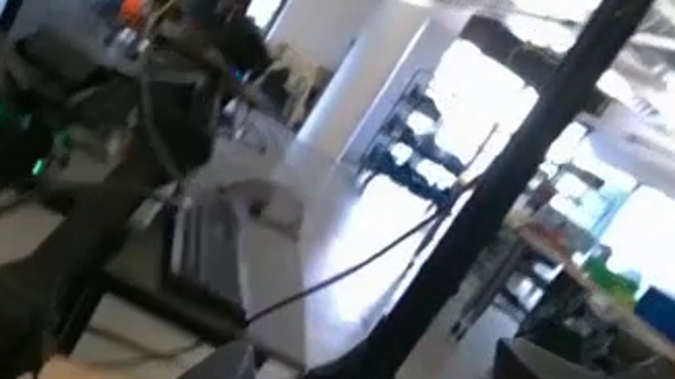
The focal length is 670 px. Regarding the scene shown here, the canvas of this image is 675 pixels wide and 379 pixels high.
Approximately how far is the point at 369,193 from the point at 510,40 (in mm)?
1639

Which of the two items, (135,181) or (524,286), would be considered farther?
(524,286)

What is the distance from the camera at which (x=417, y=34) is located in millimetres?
5460

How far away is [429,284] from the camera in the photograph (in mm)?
701

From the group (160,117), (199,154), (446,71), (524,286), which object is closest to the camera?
(160,117)

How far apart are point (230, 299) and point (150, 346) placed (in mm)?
1497

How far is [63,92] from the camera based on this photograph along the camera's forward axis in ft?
1.482

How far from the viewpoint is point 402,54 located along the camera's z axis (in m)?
5.461

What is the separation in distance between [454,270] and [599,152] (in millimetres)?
5210

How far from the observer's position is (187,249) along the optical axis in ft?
3.555

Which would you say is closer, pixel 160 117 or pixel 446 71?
pixel 160 117

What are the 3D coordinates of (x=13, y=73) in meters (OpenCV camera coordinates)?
(-0.197, -0.070, 0.404)

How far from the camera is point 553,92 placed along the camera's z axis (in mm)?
668

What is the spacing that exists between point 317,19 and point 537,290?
2669 mm

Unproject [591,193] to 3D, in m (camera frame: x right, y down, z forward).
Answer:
(1.982, 0.042, 5.357)

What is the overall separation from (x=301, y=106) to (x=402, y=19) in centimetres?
105.1

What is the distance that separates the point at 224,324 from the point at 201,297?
0.175 feet

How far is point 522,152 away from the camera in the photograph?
676mm

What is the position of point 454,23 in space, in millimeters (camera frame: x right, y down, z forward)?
(917, -1300, 5476)

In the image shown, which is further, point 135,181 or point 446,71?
point 446,71

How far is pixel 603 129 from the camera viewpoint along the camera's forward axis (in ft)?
18.097

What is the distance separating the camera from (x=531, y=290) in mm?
4866

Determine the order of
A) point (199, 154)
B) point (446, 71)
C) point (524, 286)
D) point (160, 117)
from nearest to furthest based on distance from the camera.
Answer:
1. point (160, 117)
2. point (199, 154)
3. point (524, 286)
4. point (446, 71)
